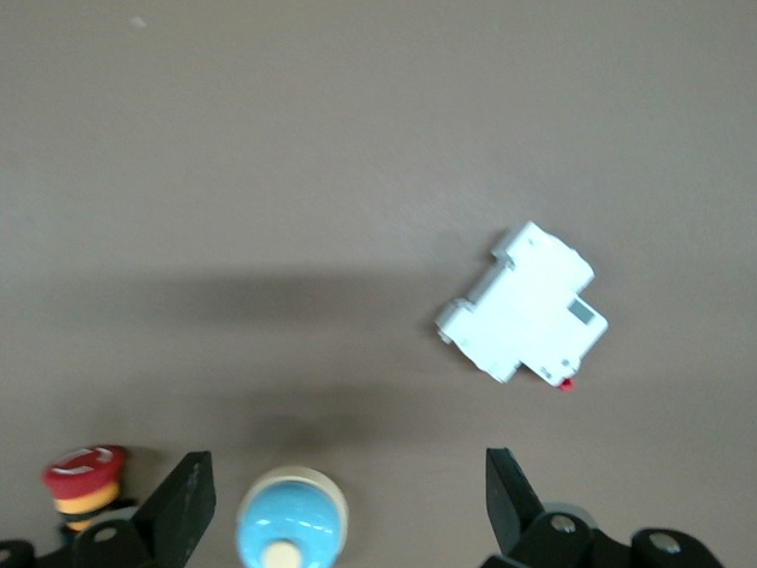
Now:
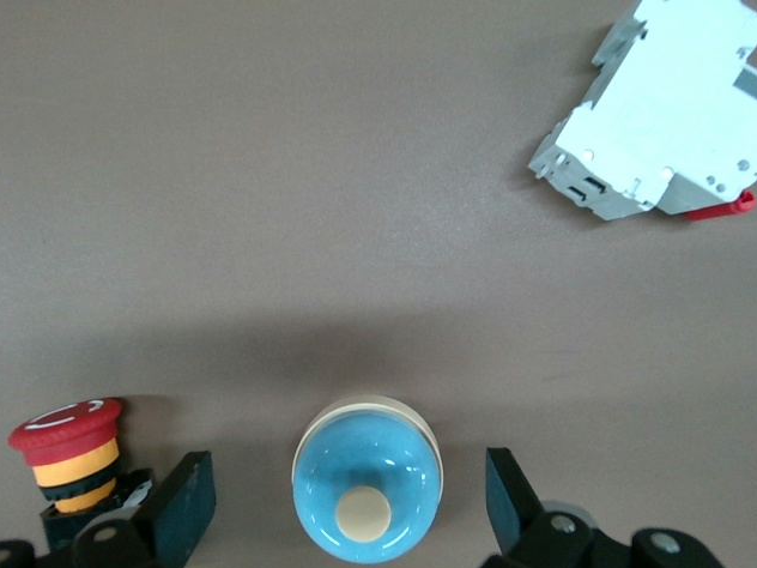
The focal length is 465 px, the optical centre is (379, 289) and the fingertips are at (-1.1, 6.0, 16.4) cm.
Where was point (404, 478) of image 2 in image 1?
[313, 535]
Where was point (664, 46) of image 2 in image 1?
[524, 277]
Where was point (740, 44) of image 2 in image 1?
[575, 284]
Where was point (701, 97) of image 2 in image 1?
[544, 314]
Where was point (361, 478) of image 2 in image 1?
[283, 533]
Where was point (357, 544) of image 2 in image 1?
out of view
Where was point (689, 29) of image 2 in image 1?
[542, 268]
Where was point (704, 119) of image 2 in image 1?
[544, 328]
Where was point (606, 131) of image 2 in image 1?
[479, 328]
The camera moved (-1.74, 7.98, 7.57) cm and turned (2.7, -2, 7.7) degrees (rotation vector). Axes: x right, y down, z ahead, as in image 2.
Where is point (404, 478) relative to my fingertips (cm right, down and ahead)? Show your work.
Match in image 1: (313, 535)
Lens distortion: small
With the camera's turn undone = (313, 535) rotated by (-2.7, 2, -7.7) degrees = (364, 569)
Shift in y = 569 - 478 = 91 px
Pixels from centre = 569 - 289 = 280 px
Depth = (focal length * move down - pixels from centre * move ahead) / shift = (465 * 7.98 - 280 * 7.57) / 91 = (3710.7 - 2119.6) / 91 = 1591.1 / 91 = 17.5 cm
Right of the camera = (x - centre x) * depth / focal length = (404 - 379) * 17.5 / 465 = 0.9 cm
Down from the camera = (y - centre y) * depth / focal length = (478 - 289) * 17.5 / 465 = 7.1 cm
From the fingertips = (right, down, depth) - fingertips = (0.9, 7.1, 17.5) - (-1.1, 6.0, 16.4) = (2.0, 1.1, 1.1) cm
Between the fingers? maybe
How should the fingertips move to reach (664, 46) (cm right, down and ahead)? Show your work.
Match in image 1: (524, 277)
Lens distortion: small
With the camera's turn undone = (524, 277) rotated by (-2.7, 2, -7.7) degrees = (540, 278)
Shift in y = 278 - 46 = 232 px
Pixels from centre = 278 - 289 = -11 px
Depth = (focal length * move down - pixels from centre * move ahead) / shift = (465 * 7.98 - (-11) * 7.57) / 232 = (3710.7 - (-83.27)) / 232 = 3793.97 / 232 = 16.4 cm
Right of the camera = (x - centre x) * depth / focal length = (664 - 379) * 16.4 / 465 = 10.1 cm
Down from the camera = (y - centre y) * depth / focal length = (46 - 289) * 16.4 / 465 = -8.6 cm
From the fingertips = (right, down, depth) - fingertips = (10.1, -8.6, 16.4) - (-1.1, 6.0, 16.4) = (11.2, -14.6, 0.0) cm
Between the fingers? no
